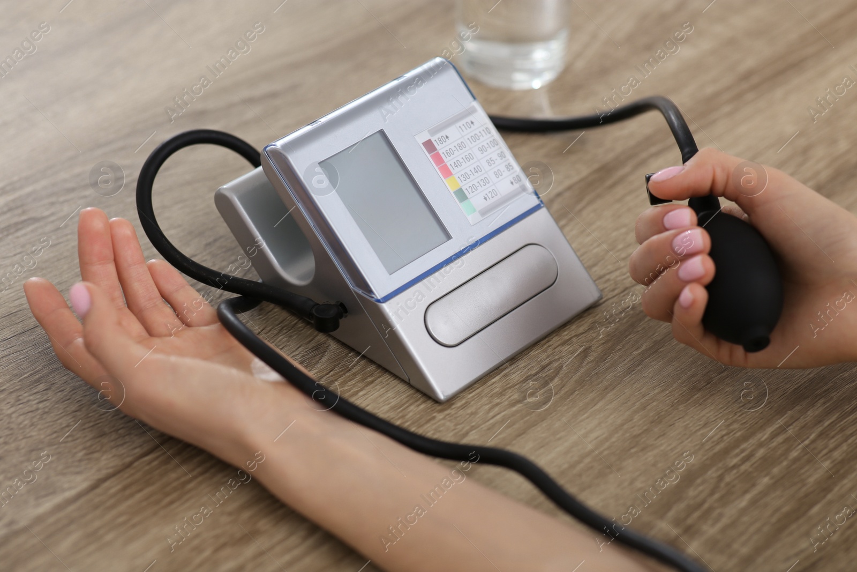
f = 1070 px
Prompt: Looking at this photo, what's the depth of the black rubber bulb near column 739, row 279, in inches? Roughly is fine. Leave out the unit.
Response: 17

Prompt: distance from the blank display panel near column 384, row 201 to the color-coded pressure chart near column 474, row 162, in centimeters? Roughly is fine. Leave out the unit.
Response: 5

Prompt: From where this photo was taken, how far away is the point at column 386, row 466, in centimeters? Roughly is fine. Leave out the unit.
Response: 44

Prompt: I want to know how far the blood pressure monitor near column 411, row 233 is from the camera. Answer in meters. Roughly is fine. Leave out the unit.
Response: 0.48

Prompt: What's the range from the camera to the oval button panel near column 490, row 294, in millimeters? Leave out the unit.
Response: 492

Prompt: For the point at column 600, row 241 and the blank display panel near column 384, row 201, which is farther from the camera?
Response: point at column 600, row 241

